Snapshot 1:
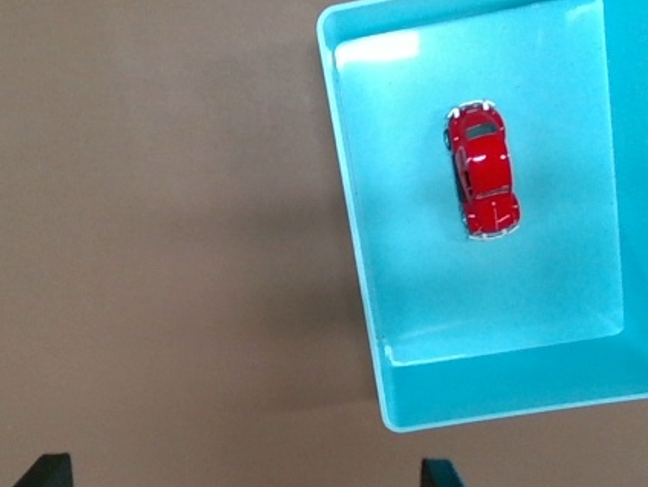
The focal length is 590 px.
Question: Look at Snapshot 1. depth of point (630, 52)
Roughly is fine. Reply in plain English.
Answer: It's about 469 millimeters away.

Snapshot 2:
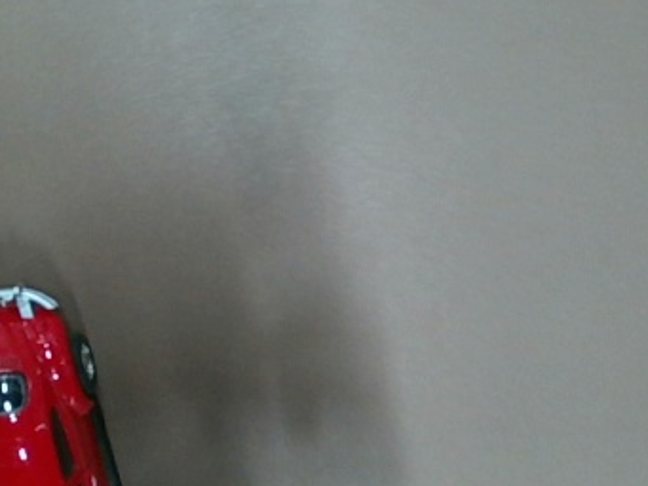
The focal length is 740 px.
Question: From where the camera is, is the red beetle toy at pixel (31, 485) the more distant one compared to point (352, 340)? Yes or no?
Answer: No.

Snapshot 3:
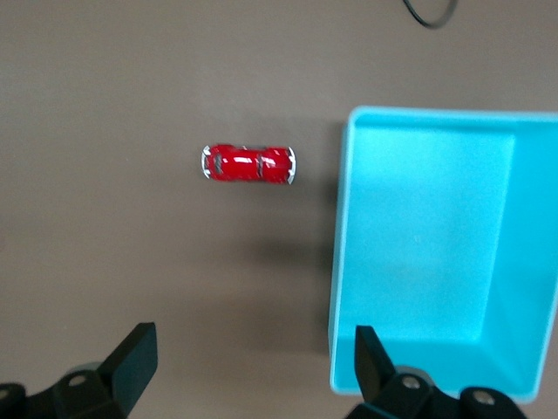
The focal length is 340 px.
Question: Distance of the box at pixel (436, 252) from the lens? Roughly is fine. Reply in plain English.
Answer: Roughly 459 millimeters.

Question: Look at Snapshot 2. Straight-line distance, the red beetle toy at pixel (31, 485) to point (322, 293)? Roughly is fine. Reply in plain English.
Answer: 93 millimeters

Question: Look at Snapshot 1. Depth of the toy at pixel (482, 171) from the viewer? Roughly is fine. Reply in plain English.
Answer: 482 millimeters.

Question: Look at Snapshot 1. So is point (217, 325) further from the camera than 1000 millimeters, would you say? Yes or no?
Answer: No.

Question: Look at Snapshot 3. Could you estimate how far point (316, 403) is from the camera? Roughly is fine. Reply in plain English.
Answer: Looks like 509 millimeters.

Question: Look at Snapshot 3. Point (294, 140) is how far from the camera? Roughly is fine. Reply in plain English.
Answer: It's about 431 millimeters away.

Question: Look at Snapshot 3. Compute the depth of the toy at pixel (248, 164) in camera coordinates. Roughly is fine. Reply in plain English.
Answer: Its depth is about 397 millimeters.

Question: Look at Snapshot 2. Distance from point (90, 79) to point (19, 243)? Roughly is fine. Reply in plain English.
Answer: Estimated: 50 millimeters.

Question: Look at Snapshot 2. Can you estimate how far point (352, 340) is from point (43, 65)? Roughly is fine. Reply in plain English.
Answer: Close to 115 millimeters.

